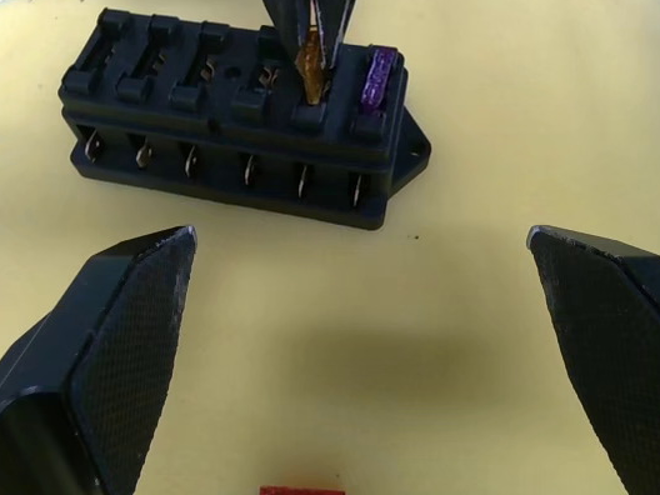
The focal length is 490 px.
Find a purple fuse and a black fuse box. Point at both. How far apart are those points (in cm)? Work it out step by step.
Purple fuse: at (385, 55), depth: about 12.3 cm
Black fuse box: at (185, 108), depth: about 12.4 cm
Offset across the image: about 5.2 cm
Depth offset = 12.4 - 12.3 = 0.1 cm
Straight-line distance = sqrt(offset across the image^2 + depth offset^2) = sqrt(5.2^2 + 0.1^2) = 5.2 cm
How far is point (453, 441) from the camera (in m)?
0.109
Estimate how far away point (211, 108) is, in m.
0.125
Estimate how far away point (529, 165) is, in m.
0.147
